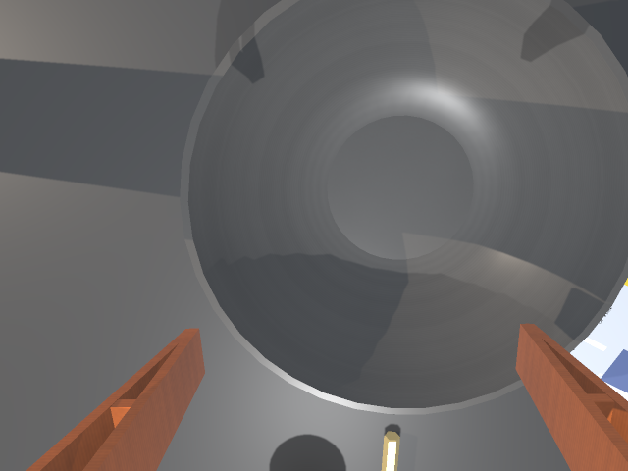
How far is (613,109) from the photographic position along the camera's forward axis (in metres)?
0.15

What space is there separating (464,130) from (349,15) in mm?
72

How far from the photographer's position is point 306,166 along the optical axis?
0.21 metres

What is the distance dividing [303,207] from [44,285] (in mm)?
142

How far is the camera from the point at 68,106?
21.6 cm

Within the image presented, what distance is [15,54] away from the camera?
21.2 cm

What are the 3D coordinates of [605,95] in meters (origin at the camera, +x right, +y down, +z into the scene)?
(0.099, -0.047, 0.146)

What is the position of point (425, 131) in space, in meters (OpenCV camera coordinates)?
(0.050, -0.046, 0.198)

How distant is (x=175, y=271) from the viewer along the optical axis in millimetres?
234

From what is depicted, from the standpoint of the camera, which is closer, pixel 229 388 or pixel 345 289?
pixel 345 289

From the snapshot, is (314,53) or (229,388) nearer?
(314,53)

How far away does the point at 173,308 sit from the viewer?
9.47 inches

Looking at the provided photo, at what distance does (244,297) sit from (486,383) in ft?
0.34

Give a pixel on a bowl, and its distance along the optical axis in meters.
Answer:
(413, 193), 0.207 meters

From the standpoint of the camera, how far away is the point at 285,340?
192 millimetres

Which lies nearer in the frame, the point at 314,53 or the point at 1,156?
the point at 314,53

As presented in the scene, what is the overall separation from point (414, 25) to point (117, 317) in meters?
0.20

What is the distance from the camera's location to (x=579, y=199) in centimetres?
17.3
